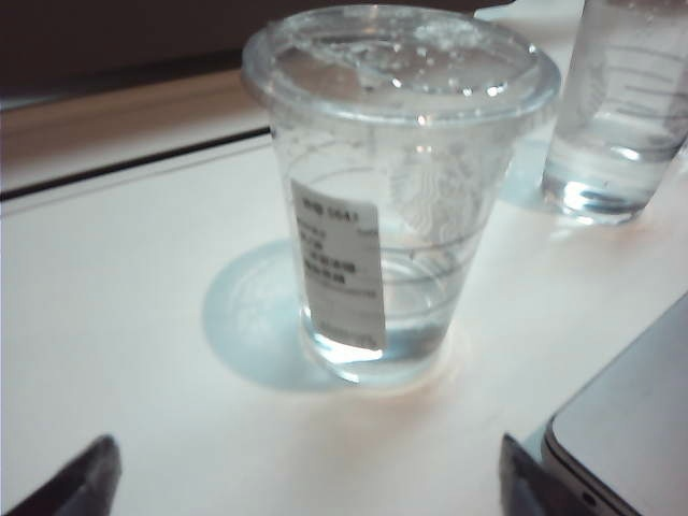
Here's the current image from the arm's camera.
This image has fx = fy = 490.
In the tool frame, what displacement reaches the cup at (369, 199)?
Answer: 1.3 cm right, 2.5 cm up and 7.0 cm forward
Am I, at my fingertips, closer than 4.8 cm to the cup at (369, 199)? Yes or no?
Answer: no
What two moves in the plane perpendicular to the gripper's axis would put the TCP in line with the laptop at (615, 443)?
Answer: 10.0 cm right and 6.0 cm down
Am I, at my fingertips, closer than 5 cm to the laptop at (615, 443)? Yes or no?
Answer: no
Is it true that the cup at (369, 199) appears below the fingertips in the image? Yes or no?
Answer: no
